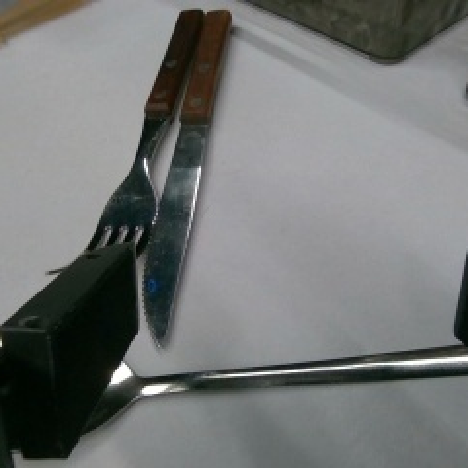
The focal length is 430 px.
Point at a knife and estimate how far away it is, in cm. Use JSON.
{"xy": [176, 207], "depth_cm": 16.7}
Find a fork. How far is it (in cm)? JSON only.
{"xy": [129, 209], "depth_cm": 17.0}
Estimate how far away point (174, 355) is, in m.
0.13
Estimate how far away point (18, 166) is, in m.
0.20
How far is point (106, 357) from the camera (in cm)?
8.0
